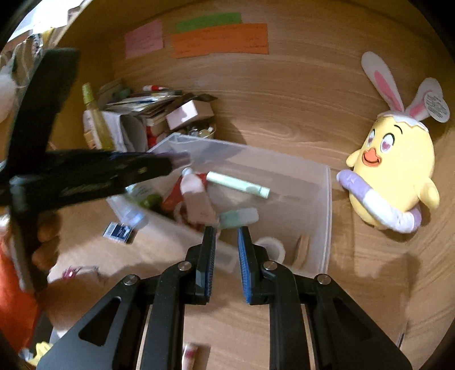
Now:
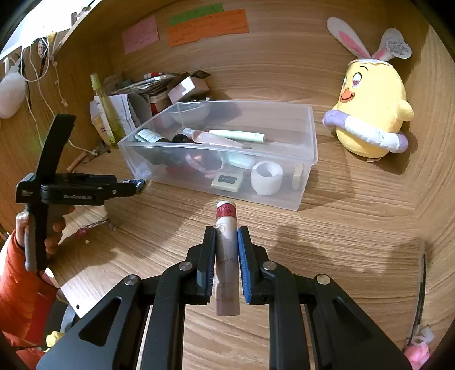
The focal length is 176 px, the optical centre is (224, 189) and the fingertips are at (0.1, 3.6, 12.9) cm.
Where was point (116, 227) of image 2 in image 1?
[104, 279]
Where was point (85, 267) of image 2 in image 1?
[75, 313]
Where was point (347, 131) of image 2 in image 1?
[363, 204]
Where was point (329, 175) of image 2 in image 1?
[332, 249]
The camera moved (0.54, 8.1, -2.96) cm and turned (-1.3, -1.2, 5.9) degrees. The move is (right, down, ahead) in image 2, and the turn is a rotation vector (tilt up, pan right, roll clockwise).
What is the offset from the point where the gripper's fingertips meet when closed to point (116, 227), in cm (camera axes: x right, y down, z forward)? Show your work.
In image 1: (104, 279)
Lens distortion: too large to triangulate
Estimated depth ≈ 20.8 cm
Right of the camera ≈ -15.1 cm
Down from the camera ≈ 5.3 cm
Offset = (right, down, depth) − fingertips = (-15.1, 5.3, 20.8) − (0.1, 3.6, 12.9) = (-15.2, 1.7, 7.9) cm
Between the fingers? no
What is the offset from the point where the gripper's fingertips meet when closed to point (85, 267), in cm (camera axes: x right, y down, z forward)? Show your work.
In image 1: (75, 313)
Lens distortion: too large to triangulate
Estimated depth ≈ 16.1 cm
Right of the camera ≈ -18.5 cm
Down from the camera ≈ 10.4 cm
Offset = (right, down, depth) − fingertips = (-18.5, 10.4, 16.1) − (0.1, 3.6, 12.9) = (-18.6, 6.8, 3.2) cm
Between the fingers? no
